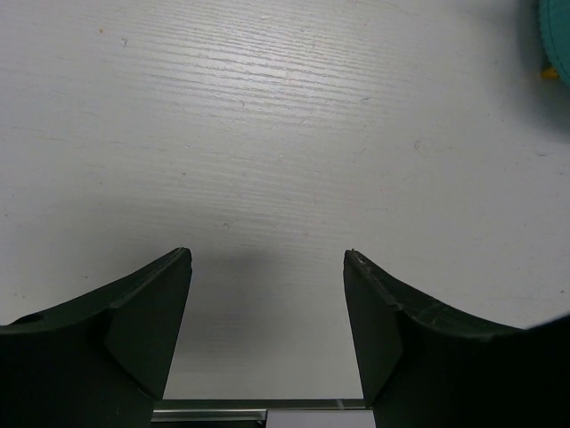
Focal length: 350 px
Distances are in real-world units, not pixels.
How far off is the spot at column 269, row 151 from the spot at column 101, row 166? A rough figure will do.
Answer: about 10cm
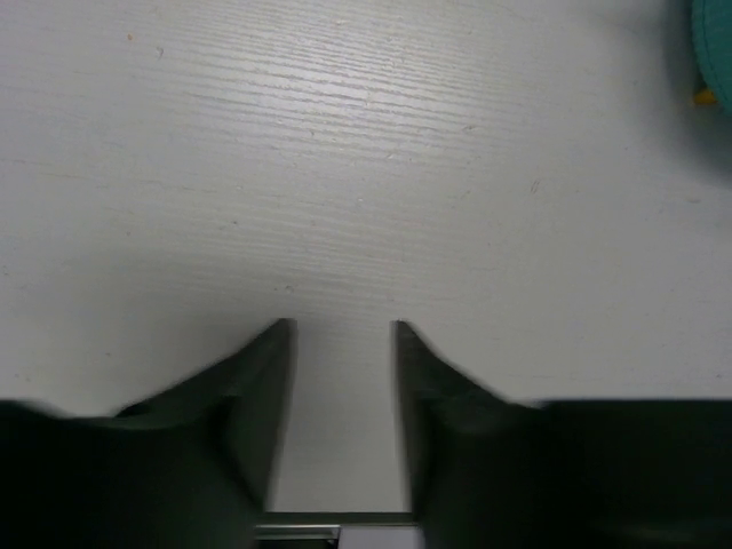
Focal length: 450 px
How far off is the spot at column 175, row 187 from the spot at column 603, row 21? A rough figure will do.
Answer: about 23cm
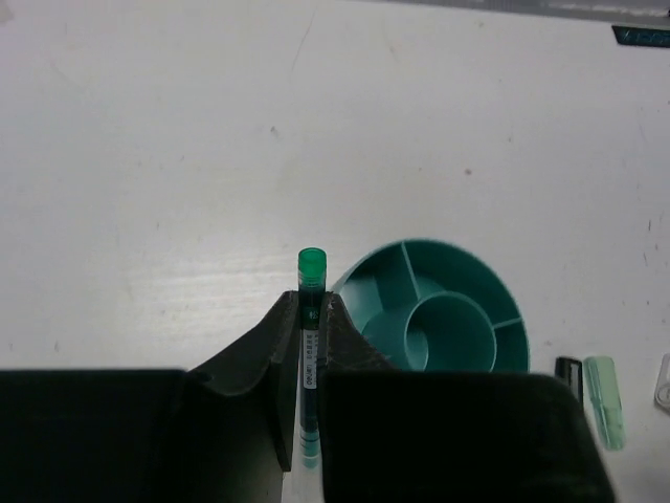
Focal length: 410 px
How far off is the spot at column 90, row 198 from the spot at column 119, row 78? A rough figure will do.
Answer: about 12cm
